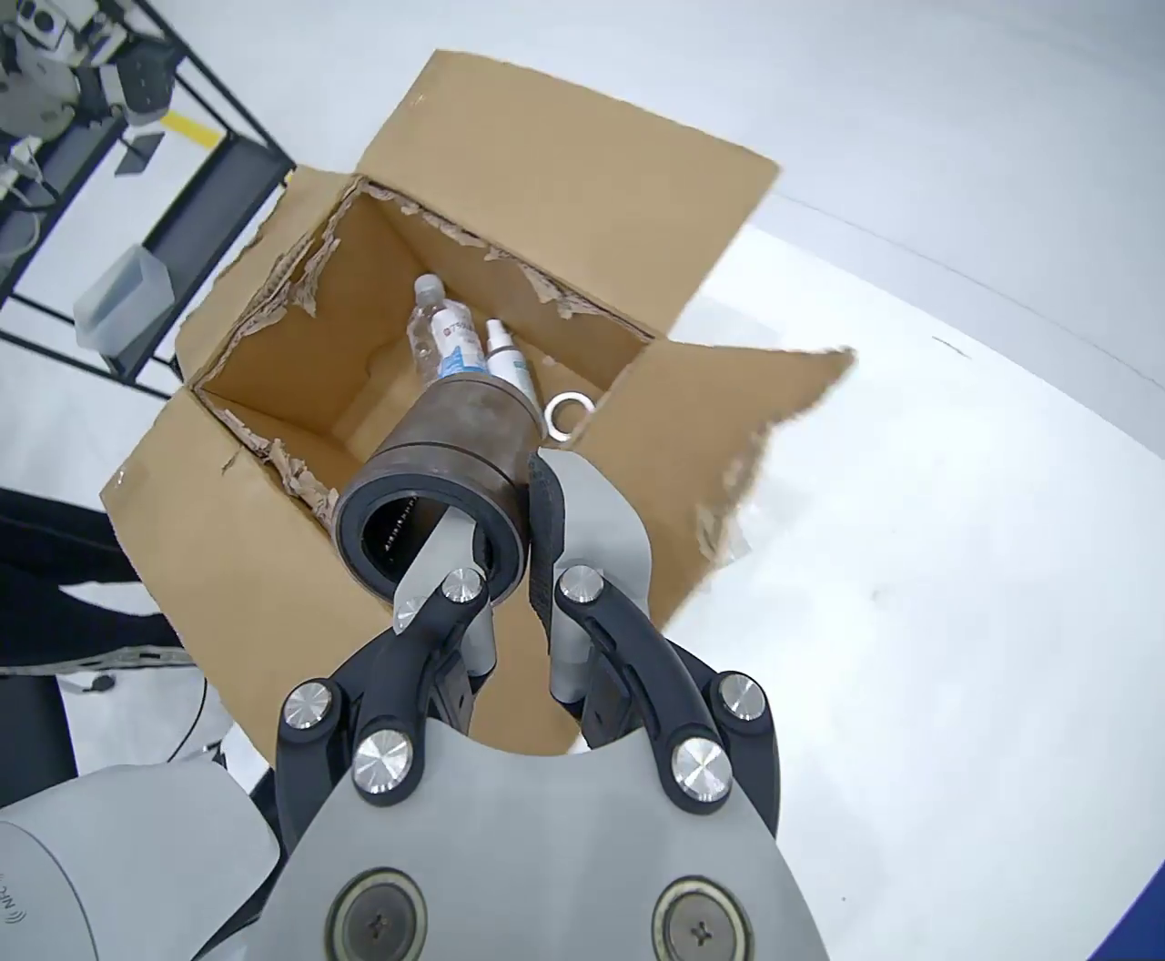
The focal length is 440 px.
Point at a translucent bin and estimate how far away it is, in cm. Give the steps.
Location: (124, 296)
Edge pixels: (85, 348), (165, 264)
Apparent span = sqrt((165 - 85)**2 + (348 - 264)**2) = 116 px
Real span ~ 29.6 cm
Depth = focal length * real span / apparent span = 440 * 29.6 / 116 = 112.3 cm
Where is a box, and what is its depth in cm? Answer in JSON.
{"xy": [563, 181], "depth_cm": 28.6}
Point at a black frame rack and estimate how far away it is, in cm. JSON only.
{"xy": [197, 196], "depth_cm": 120.7}
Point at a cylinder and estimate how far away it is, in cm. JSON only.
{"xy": [445, 455], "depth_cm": 10.6}
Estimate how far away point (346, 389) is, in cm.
48.0
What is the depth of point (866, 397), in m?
0.369
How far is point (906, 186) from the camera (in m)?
1.072
